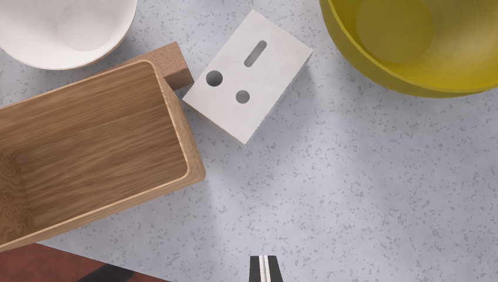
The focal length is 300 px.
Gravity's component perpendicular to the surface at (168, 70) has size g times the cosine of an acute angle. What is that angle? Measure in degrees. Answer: 1°
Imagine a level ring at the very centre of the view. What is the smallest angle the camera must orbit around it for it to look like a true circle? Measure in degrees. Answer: 9°
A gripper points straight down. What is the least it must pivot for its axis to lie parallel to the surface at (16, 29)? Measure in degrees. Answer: 39°
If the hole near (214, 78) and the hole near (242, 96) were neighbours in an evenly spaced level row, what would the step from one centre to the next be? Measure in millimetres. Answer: 38 mm
